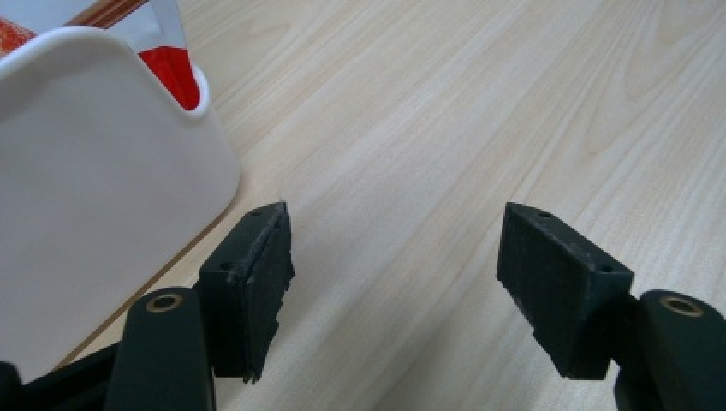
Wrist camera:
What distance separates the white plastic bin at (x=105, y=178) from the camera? 3.7 inches
